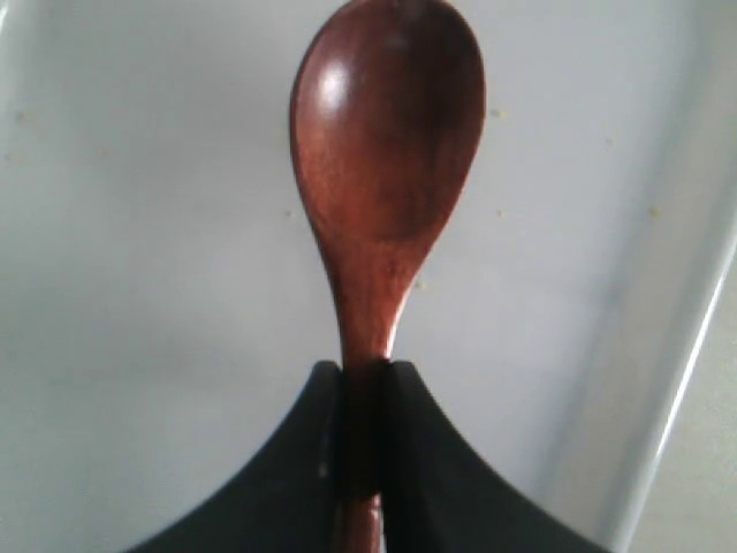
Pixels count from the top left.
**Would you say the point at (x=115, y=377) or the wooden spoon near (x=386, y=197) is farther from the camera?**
point at (x=115, y=377)

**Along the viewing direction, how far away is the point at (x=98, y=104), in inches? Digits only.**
5.1

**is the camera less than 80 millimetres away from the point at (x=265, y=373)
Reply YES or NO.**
NO.

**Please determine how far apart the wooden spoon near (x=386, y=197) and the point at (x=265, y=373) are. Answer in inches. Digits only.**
2.5

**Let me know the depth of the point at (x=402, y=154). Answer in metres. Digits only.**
0.102

